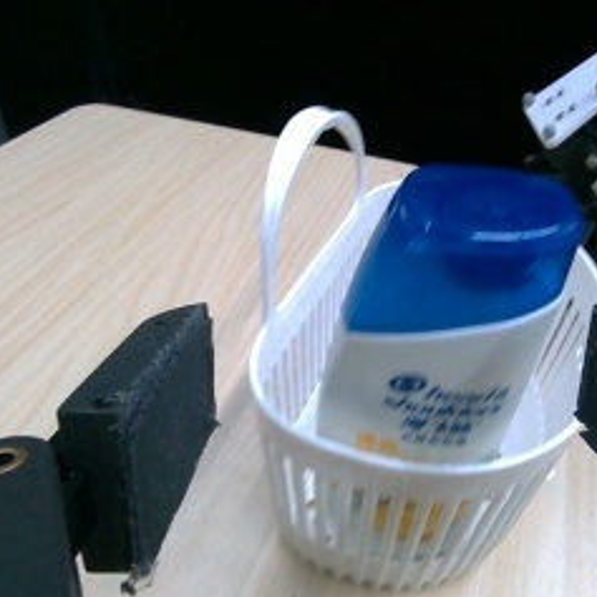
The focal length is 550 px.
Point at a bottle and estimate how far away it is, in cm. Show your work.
Position in the image: (444, 326)
Edges: (354, 280), (543, 341)
Apparent size = sqrt((543 - 354)^2 + (341 - 280)^2) = 199 px
Real size ≈ 5.0 cm
Distance from the camera = focal length * real size / apparent size = 550 * 5.0 / 199 = 13.8 cm
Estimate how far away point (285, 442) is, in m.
0.160
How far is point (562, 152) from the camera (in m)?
0.302
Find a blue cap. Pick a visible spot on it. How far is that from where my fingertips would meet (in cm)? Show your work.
Where the fingertips would meet: pixel (396, 338), depth ≈ 11.4 cm
Blue cap: pixel (467, 258), depth ≈ 11.9 cm
Ahead = object depth - fingertip depth = 11.9 - 11.4 = 0.5 cm
Right of the fingertips ≈ 1.6 cm
Down from the fingertips ≈ -1.7 cm
Distance = sqrt(ahead^2 + right^2 + down^2) = sqrt(0.5^2 + 1.6^2 + (-1.7)^2) = 2.4 cm
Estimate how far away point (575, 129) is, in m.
0.290
